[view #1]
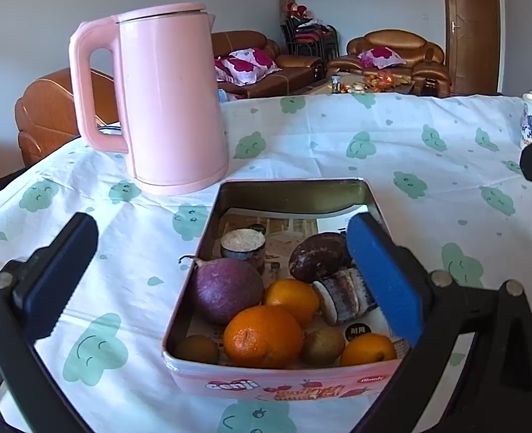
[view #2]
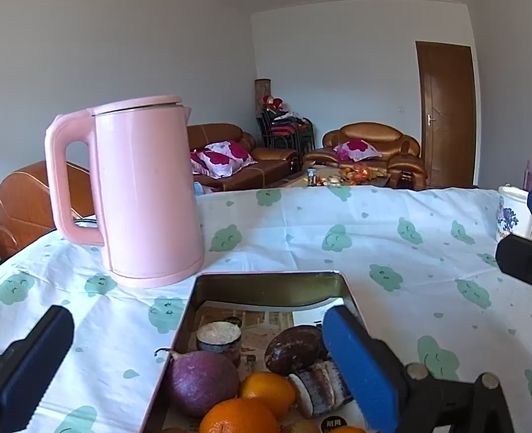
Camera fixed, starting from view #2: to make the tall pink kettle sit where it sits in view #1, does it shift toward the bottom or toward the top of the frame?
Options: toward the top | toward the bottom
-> toward the top
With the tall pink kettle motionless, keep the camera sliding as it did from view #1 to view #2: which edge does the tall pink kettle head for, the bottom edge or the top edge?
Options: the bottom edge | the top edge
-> the bottom edge
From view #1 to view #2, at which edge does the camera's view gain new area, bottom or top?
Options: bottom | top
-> top
